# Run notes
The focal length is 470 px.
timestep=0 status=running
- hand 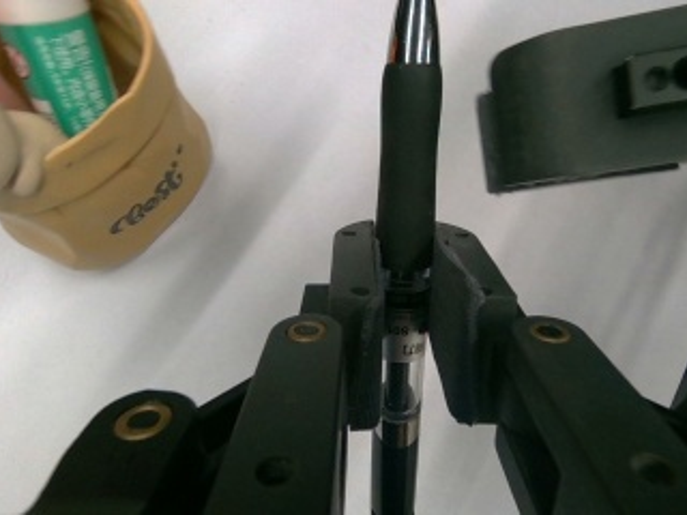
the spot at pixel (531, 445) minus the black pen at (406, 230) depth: -24 mm
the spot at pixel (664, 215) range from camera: 214 mm
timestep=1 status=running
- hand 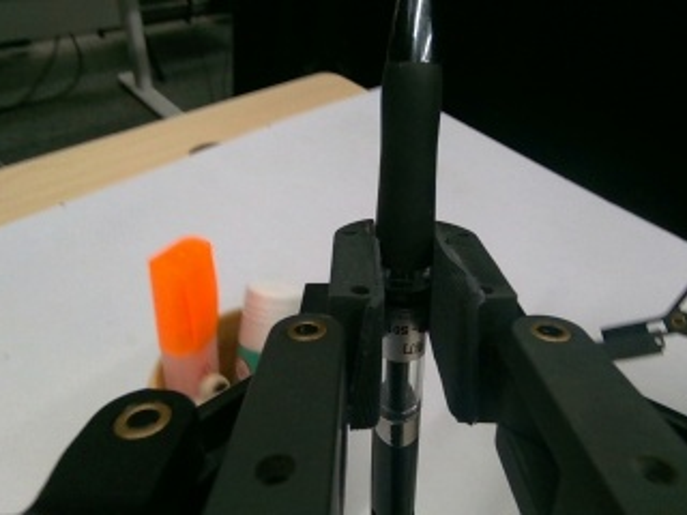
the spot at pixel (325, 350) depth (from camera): 71 mm
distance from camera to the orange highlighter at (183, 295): 165 mm
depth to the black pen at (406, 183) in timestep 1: 96 mm
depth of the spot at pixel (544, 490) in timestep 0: 61 mm
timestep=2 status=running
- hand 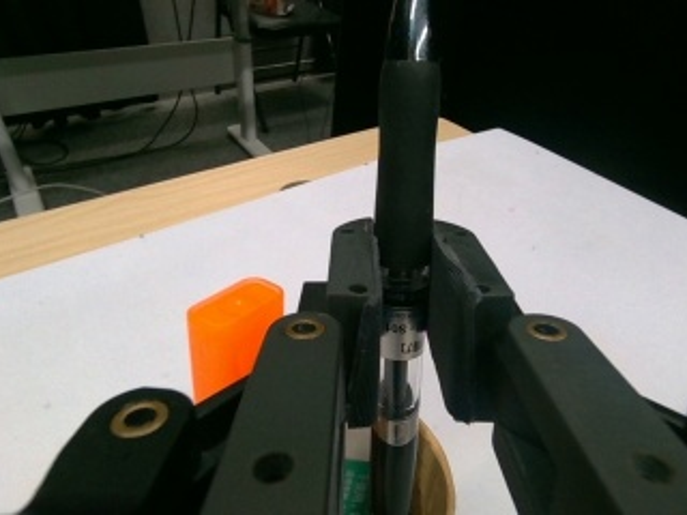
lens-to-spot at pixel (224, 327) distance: 104 mm
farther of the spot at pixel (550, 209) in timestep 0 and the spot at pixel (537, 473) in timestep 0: The spot at pixel (550, 209) in timestep 0
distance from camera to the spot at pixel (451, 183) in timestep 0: 214 mm
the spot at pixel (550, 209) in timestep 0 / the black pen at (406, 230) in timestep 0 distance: 149 mm
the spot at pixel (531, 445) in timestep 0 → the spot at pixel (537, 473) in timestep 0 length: 4 mm
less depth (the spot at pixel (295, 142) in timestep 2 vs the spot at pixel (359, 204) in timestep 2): The spot at pixel (359, 204) in timestep 2
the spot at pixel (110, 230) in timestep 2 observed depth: 368 mm
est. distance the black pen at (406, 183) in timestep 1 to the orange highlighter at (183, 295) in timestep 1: 101 mm
